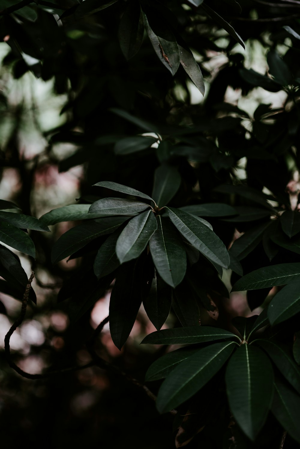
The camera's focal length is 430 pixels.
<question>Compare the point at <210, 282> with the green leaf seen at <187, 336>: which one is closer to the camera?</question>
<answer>the green leaf seen at <187, 336></answer>
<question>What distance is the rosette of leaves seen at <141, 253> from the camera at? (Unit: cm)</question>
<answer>about 51.6 cm</answer>
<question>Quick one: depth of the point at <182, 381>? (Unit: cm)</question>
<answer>about 42.3 cm</answer>
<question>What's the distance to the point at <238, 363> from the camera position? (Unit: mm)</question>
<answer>about 430 mm</answer>
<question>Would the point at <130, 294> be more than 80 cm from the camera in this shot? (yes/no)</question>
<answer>no</answer>
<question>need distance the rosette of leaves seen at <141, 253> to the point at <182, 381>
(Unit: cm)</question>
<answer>about 15.7 cm</answer>
